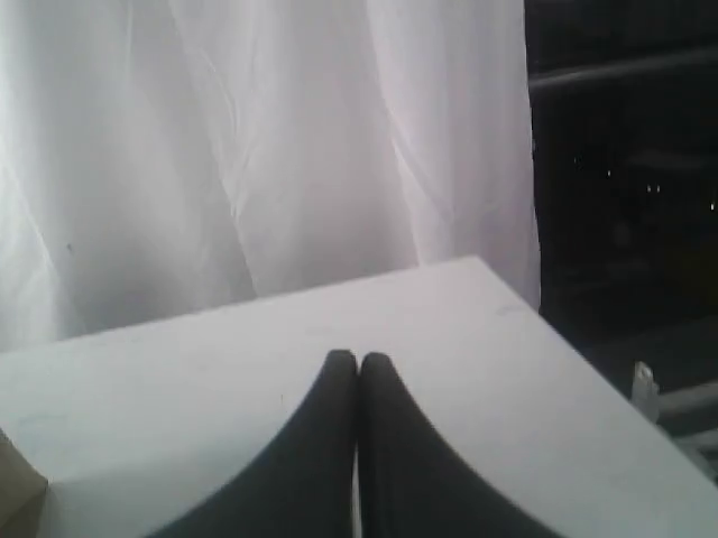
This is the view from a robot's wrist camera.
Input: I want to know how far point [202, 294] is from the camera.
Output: Around 0.784 m.
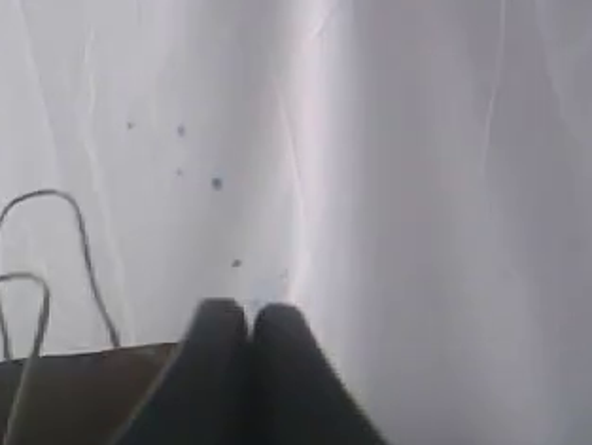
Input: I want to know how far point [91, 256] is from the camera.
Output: Around 0.937 m.
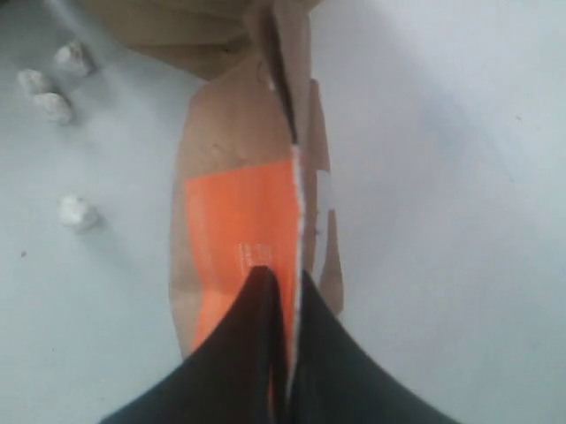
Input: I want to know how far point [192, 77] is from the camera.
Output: Around 0.300 m.
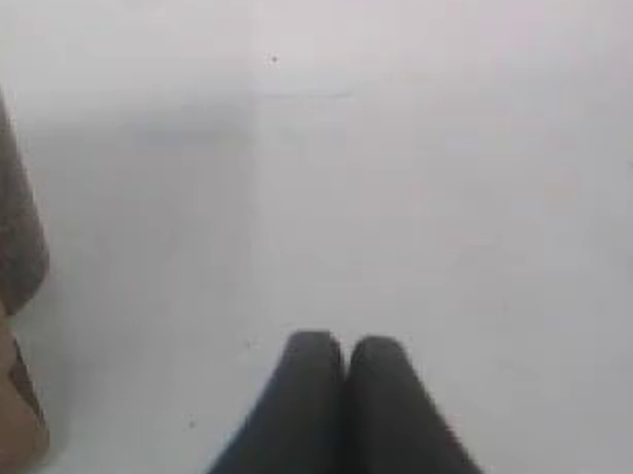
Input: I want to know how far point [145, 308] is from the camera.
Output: Around 0.385 m.
